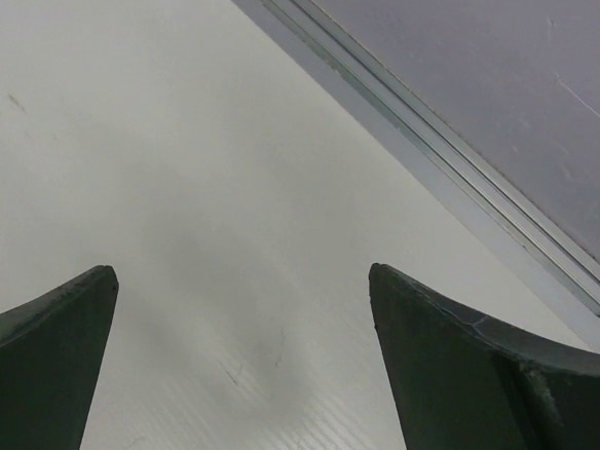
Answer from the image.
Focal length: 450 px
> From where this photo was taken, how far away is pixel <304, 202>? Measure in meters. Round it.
0.26
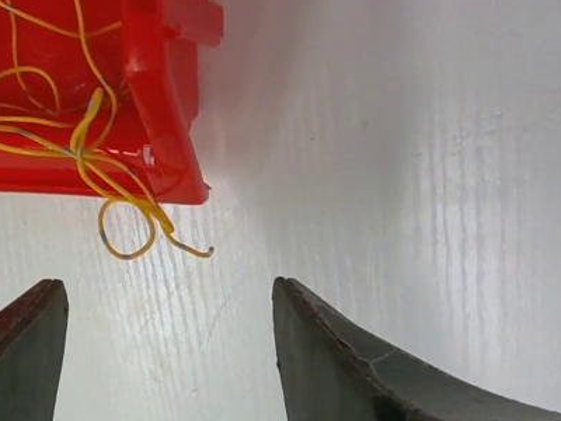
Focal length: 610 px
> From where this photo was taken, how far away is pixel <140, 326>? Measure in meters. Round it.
0.23
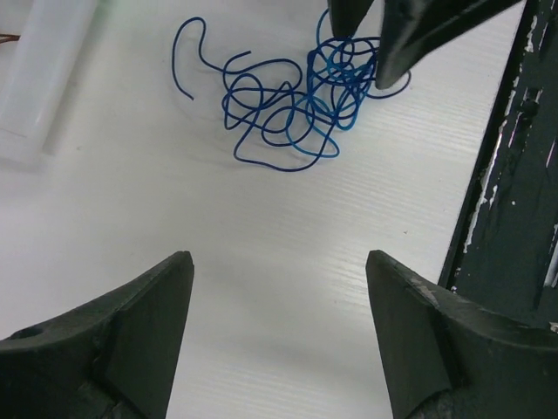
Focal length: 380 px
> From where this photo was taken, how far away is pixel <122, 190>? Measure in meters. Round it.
0.26
